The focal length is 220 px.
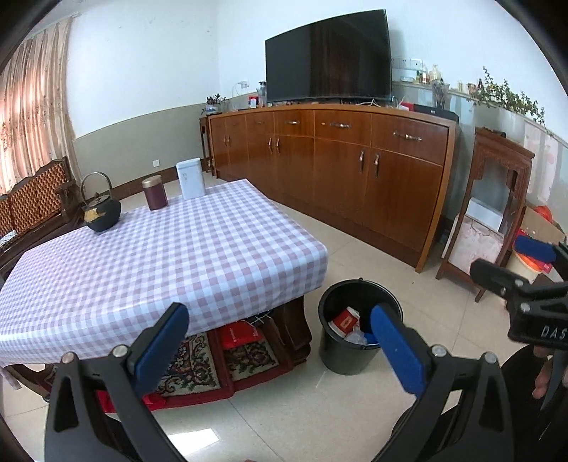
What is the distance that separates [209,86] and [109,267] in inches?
114.34

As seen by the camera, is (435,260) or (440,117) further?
(435,260)

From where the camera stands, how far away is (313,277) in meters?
0.423

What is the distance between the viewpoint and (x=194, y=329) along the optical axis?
0.348 m

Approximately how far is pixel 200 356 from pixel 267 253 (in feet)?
1.331

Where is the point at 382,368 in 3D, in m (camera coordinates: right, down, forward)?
(0.352, 0.427, 0.580)

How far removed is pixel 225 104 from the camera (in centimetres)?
234.3

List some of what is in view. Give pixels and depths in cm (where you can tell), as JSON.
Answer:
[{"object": "black kettle", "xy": [101, 213], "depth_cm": 50.4}, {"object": "black bucket", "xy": [341, 350], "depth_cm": 49.1}, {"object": "dark red tin", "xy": [155, 194], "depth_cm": 60.6}, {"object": "long wooden sideboard", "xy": [337, 167], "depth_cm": 114.2}, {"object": "TV", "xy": [328, 55]}, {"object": "white canister", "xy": [191, 178], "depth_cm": 64.5}]

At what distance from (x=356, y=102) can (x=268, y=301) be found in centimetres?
134.2

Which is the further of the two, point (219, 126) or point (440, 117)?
point (219, 126)

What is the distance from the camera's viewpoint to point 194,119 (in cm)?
238.1

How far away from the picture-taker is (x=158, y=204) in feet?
2.047

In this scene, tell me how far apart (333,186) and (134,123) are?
8.059ft

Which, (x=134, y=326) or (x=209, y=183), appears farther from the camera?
(x=209, y=183)

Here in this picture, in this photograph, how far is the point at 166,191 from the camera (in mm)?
2259

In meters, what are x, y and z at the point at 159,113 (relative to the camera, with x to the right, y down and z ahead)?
(-1.471, -1.607, 2.064)

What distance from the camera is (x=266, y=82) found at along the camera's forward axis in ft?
5.210

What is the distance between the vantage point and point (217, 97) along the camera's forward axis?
217.7 cm
